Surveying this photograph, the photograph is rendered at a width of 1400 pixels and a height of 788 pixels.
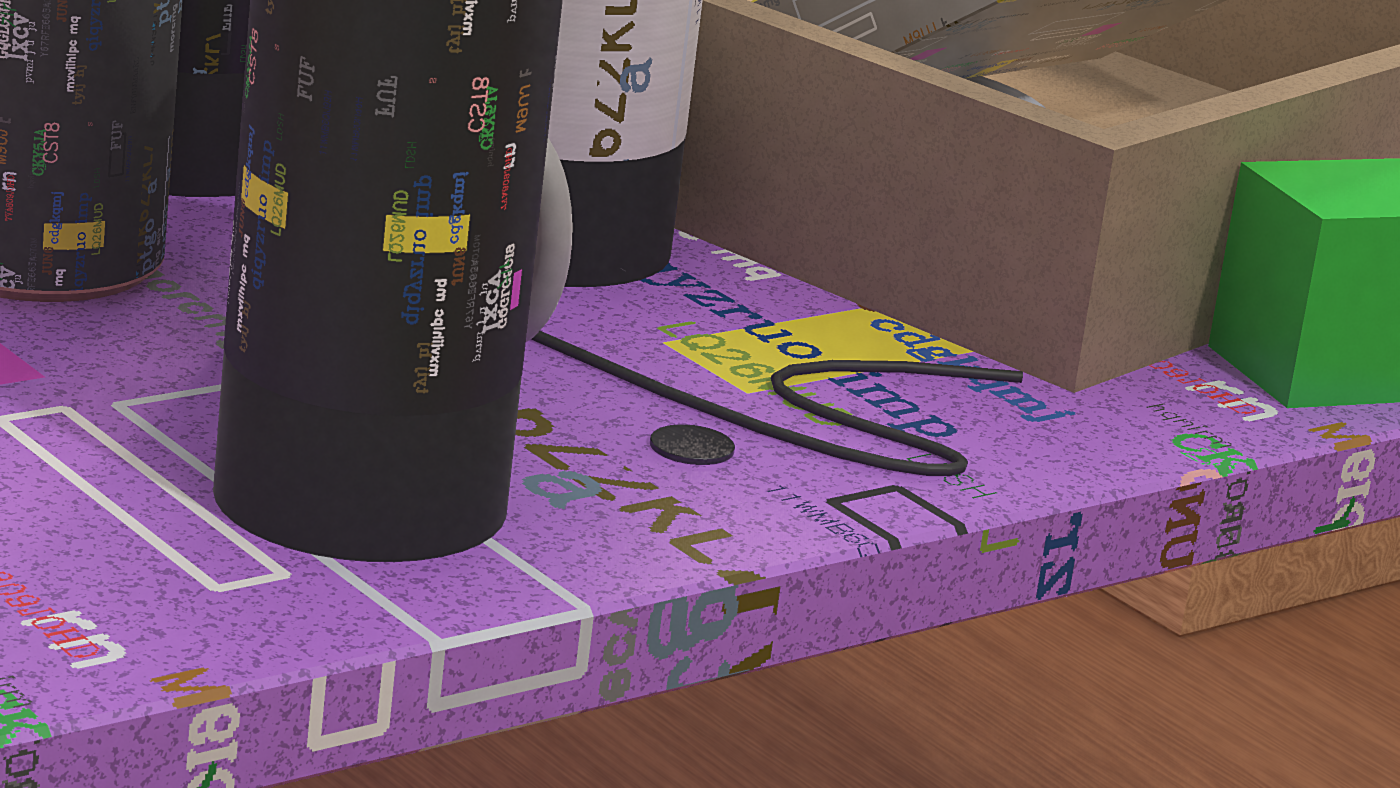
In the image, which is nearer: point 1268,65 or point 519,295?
point 519,295

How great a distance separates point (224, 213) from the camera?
47.10 inches

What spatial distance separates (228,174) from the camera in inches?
47.55

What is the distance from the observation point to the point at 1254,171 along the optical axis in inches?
45.70

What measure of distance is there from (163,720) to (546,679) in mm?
110

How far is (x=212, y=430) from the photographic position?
1.04 metres

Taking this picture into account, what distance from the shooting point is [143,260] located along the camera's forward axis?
3.689 ft

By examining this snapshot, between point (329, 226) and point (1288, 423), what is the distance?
1.074 ft

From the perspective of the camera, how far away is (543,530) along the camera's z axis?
1009 mm

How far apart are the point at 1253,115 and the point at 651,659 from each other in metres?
0.29

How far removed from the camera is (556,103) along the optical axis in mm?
1150

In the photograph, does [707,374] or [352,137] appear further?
[707,374]

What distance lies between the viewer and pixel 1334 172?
116.9 centimetres

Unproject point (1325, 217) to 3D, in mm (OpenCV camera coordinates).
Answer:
(180, -51, 1129)

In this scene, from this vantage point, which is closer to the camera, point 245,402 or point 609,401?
point 245,402

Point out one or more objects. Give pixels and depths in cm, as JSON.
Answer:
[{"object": "coin", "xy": [692, 444], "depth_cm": 106.7}]

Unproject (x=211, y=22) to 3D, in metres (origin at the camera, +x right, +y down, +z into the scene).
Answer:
(-0.148, -0.112, 1.186)

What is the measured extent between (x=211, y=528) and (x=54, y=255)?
0.15 m
